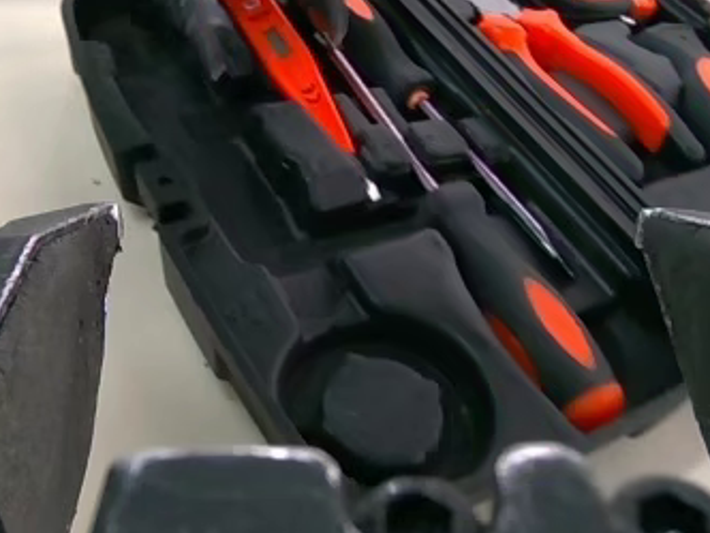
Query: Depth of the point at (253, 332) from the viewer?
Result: The point at (253, 332) lies at roughly 23.1 centimeters from the camera.
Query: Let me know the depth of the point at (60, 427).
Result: From the viewpoint of this photo, the point at (60, 427) is 7.7 centimeters away.
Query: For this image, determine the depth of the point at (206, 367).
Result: From the viewpoint of this photo, the point at (206, 367) is 24.7 centimeters away.
